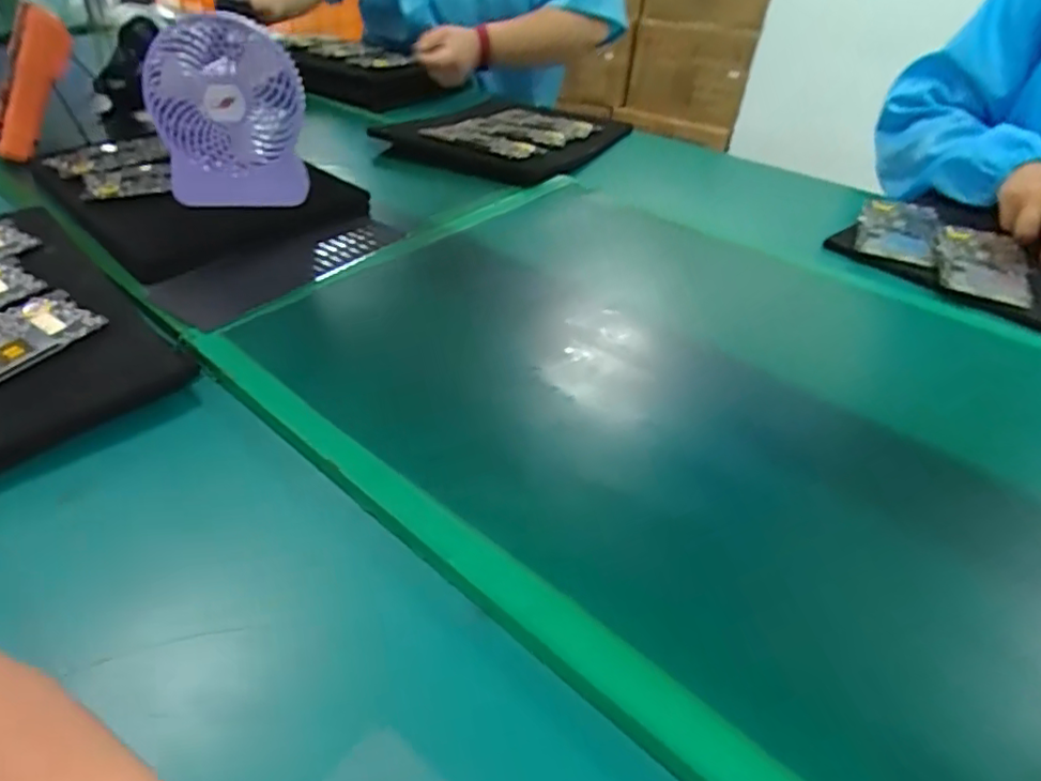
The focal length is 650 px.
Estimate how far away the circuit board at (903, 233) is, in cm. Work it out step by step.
Edges: (856, 225), (936, 238)
Real size ≈ 8.6 cm
Apparent size = √((936 − 856)² + (238 − 225)²) = 81 px
Distance from the camera = focal length × real size / apparent size = 650 × 8.6 / 81 = 69.0 cm
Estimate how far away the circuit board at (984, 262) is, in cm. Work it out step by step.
Edges: (935, 249), (1029, 272)
Real size ≈ 9.4 cm
Apparent size = √((1029 − 935)² + (272 − 249)²) = 97 px
Distance from the camera = focal length × real size / apparent size = 650 × 9.4 / 97 = 63.0 cm
